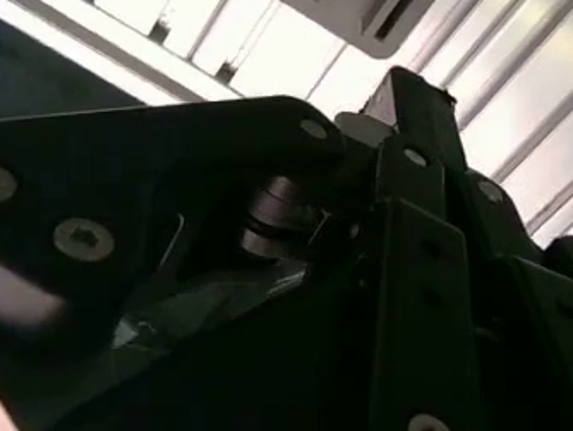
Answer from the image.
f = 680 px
Is the point at (294, 33) further away from the camera than the point at (412, 84)?
=> Yes.
Is the point at (110, 301) further away from the camera than the point at (112, 72)?
=> No.
How far off is the point at (84, 332) from whoever took this picture (centimetres)? Leave out the unit.
=> 7.3
Less than 20 centimetres from the camera: is that where the point at (93, 131) is?
=> Yes.
Camera-to-point at (331, 382) range (centimetres)? Leave out the unit.
=> 7.6
